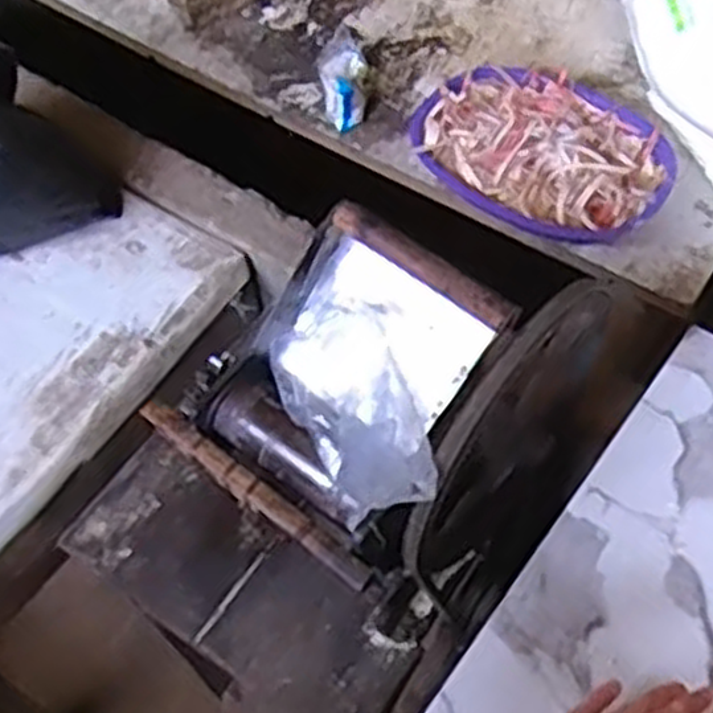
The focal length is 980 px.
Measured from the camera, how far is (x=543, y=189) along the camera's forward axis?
1.060 meters

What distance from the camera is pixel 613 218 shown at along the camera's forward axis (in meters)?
1.067

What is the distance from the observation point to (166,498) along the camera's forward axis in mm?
1000

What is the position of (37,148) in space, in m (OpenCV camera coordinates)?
(-0.348, -0.228, 1.083)

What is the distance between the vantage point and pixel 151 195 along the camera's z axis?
1.211m

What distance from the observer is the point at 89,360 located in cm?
110.5

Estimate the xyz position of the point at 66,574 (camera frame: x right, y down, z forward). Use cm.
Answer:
(-45.2, 33.9, 160.8)

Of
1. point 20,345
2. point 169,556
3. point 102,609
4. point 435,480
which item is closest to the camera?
point 435,480

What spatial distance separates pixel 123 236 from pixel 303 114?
0.277m

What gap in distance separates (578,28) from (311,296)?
72.4cm

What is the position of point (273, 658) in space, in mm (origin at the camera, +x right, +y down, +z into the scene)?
(-74, 270, 919)

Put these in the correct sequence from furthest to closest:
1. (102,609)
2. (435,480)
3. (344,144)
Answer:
(102,609)
(344,144)
(435,480)

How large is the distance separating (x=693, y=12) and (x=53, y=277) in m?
0.813

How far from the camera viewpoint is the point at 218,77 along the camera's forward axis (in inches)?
51.51

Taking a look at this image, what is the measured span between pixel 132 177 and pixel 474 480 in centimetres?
66.4

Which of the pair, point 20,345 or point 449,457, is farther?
point 20,345

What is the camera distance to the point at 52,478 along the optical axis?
1050 mm

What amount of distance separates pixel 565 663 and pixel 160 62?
0.988 m

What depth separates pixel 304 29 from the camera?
53.22 inches

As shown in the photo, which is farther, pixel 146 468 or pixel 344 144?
pixel 344 144

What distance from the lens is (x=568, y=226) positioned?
106.2cm

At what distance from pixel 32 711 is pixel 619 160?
1.103m

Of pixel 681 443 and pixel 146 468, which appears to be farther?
pixel 146 468
